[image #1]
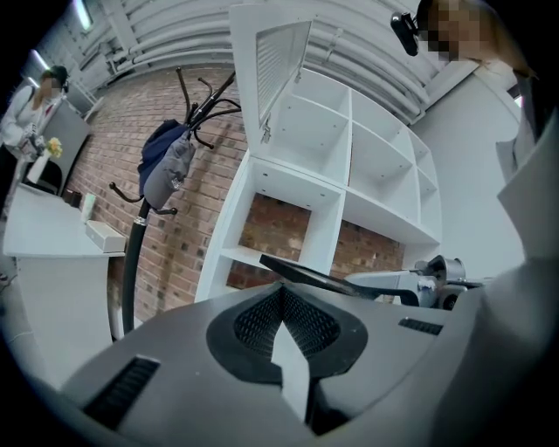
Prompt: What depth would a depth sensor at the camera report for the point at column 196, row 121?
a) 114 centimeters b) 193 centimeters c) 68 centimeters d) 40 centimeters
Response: d

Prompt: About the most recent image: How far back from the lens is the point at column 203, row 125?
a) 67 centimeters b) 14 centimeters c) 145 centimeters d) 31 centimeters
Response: a

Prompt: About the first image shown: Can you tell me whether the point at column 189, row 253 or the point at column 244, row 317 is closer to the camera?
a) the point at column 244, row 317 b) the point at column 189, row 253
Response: a

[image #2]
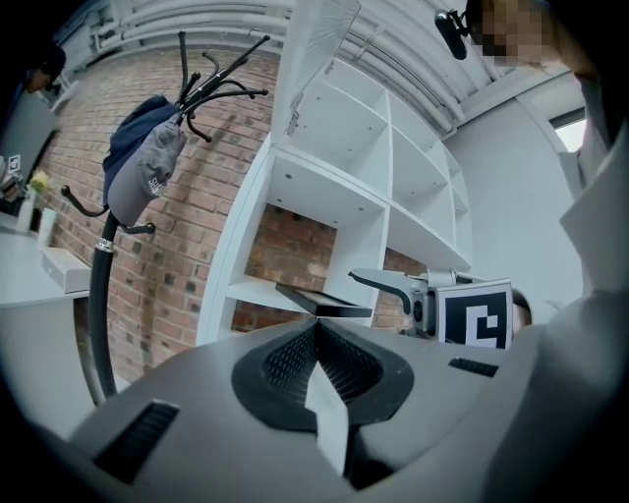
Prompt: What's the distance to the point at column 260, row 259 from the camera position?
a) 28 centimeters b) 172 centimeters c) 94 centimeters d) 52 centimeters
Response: d

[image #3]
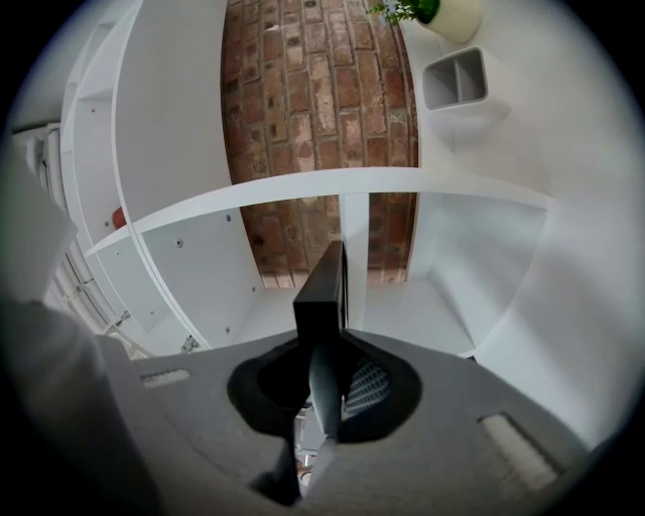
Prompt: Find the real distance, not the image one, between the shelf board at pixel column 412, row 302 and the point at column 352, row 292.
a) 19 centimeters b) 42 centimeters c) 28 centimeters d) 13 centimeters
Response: c

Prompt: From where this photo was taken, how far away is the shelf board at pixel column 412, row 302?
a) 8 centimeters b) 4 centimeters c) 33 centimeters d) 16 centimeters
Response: c

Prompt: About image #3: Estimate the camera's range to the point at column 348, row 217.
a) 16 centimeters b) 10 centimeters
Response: b

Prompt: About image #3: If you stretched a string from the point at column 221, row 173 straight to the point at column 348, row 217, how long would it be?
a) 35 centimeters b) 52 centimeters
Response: a

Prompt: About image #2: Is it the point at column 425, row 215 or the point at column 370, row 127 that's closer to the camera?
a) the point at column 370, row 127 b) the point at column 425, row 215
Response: a

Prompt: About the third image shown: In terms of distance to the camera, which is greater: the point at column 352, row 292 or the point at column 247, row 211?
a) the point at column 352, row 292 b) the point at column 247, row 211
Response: b

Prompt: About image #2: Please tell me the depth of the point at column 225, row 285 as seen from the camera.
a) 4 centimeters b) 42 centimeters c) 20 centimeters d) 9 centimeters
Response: c

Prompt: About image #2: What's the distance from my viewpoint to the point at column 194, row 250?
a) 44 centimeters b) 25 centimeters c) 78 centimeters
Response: a

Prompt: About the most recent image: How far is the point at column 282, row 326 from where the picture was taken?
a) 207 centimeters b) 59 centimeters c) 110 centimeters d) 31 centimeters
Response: d

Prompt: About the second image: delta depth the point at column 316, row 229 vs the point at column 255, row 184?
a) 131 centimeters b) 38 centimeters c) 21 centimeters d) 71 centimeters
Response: b

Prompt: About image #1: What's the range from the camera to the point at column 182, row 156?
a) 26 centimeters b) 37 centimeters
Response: b

